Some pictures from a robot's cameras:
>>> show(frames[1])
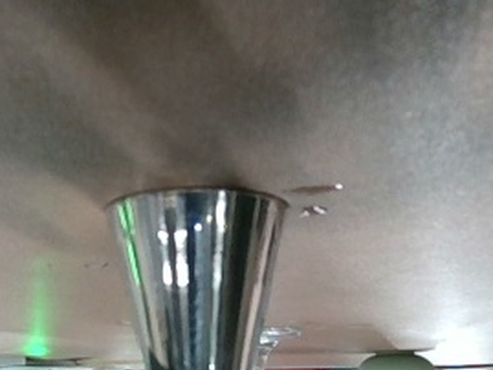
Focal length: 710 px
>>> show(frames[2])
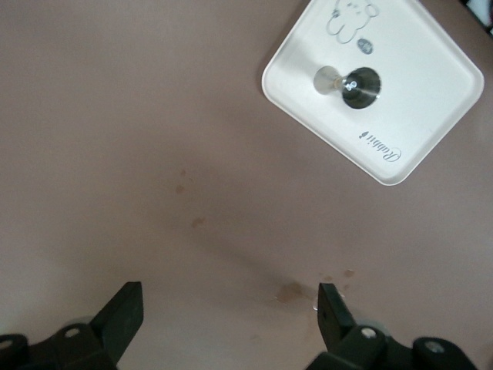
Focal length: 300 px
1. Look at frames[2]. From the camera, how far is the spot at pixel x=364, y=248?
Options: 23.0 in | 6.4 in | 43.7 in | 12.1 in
23.0 in
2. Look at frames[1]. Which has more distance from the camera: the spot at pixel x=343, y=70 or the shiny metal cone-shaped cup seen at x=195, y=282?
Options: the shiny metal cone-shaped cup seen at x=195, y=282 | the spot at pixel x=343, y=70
the shiny metal cone-shaped cup seen at x=195, y=282
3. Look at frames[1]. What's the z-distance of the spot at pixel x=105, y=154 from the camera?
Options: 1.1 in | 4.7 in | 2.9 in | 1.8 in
4.7 in
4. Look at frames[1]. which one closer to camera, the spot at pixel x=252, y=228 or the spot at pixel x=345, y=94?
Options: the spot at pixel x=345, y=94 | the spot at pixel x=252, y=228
the spot at pixel x=345, y=94
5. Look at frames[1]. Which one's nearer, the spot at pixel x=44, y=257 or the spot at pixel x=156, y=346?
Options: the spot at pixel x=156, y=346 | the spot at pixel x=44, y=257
the spot at pixel x=156, y=346
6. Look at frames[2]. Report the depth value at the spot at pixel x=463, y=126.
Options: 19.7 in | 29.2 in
19.7 in
